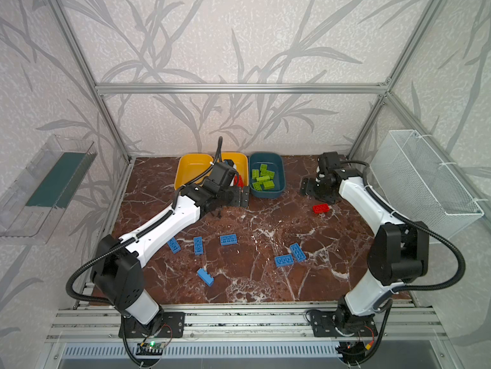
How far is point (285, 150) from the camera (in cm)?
124.8
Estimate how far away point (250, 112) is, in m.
1.08
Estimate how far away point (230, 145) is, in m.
1.22
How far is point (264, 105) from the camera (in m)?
1.05
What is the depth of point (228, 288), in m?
0.83
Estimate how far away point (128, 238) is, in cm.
46.3
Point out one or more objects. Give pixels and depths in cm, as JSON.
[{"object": "teal bin", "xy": [273, 193], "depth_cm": 107.7}]
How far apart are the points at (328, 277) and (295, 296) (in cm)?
14.5
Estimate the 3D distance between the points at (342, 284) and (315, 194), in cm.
33.5
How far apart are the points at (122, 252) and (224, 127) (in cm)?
80.3
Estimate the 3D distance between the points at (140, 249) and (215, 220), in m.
0.56
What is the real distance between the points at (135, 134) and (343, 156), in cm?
108.0
